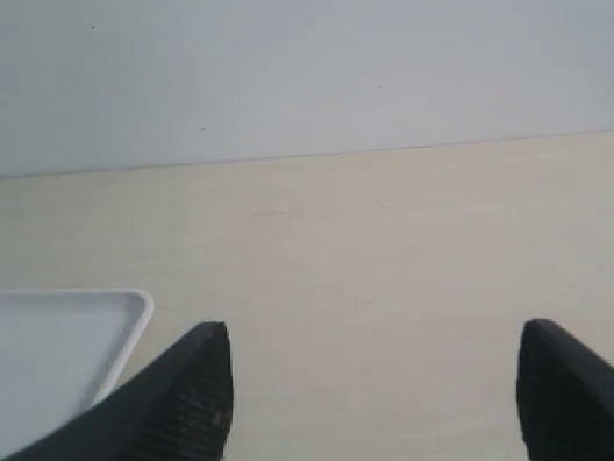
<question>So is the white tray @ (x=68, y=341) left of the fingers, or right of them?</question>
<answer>Left.</answer>
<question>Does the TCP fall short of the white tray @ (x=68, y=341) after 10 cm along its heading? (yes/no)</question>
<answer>Yes.</answer>
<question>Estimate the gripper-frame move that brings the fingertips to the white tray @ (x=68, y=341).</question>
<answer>21.7 cm to the left, 16.6 cm down, 25.9 cm forward.</answer>
